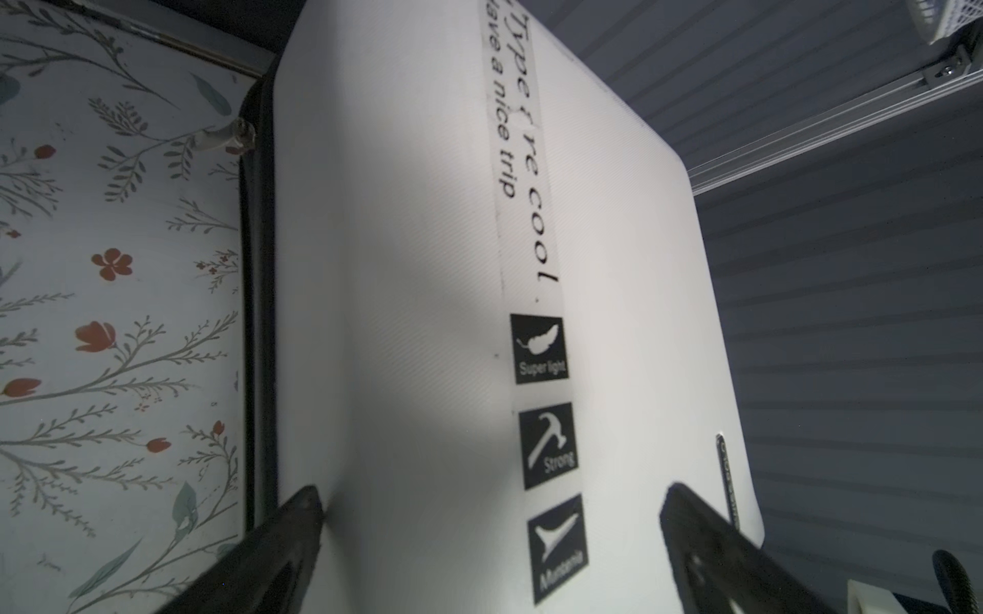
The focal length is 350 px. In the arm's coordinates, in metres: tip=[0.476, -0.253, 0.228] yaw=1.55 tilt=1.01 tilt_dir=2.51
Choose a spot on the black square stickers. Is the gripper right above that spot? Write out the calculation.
Black square stickers: pixel (547, 446)
Where the gripper would land: (489, 506)
Error right in the image ≈ 0.023 m
Error up in the image ≈ 0.013 m
Image right, in the arm's axes = (cos(yaw), sin(yaw)) = (cos(1.55), sin(1.55)) = (0.021, 1.000)
Image up, in the arm's axes = (-sin(yaw), cos(yaw)) = (-1.000, 0.021)
Move = error right × image right + error up × image up = 0.023 × (0.021, 1.000) + 0.013 × (-1.000, 0.021) = (-0.013, 0.023) m
New position = tip + move = (0.476, -0.253) + (-0.013, 0.023) = (0.463, -0.230) m
Length of the move = √((-0.013)² + 0.023²) = 0.026 m
Lined up (within 0.02 m)? 0.026 ≥ 0.02, so no
